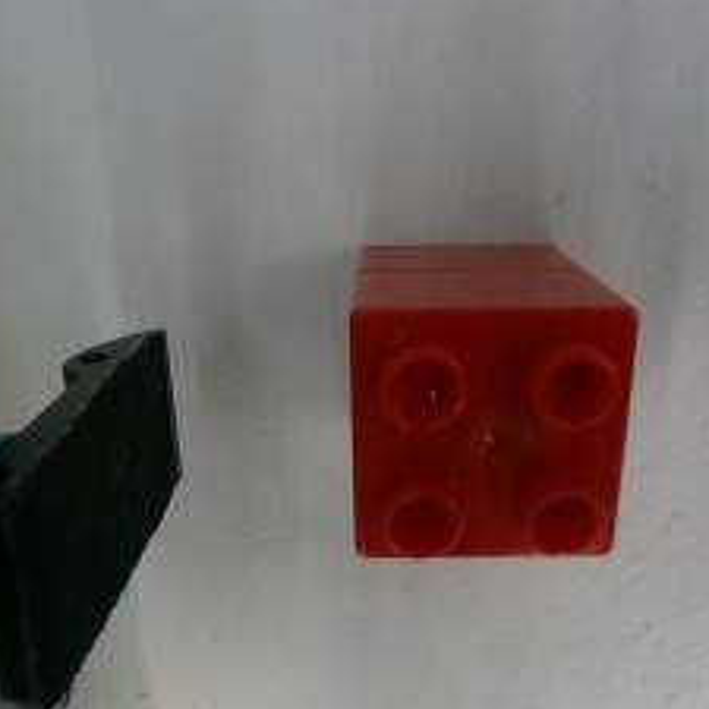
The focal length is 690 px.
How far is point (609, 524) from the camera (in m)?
0.079
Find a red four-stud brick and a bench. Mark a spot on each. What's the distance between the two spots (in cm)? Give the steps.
Red four-stud brick: pixel (489, 423), depth ~ 7.7 cm
Bench: pixel (688, 152), depth ~ 10.8 cm
Offset across the image ~ 5.3 cm
Depth offset = 10.8 - 7.7 = 3.1 cm
Straight-line distance = sqrt(offset across the image**2 + depth offset**2) = sqrt(5.3**2 + 3.1**2) = 6.1 cm
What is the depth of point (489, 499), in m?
0.080
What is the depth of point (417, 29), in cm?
10.2
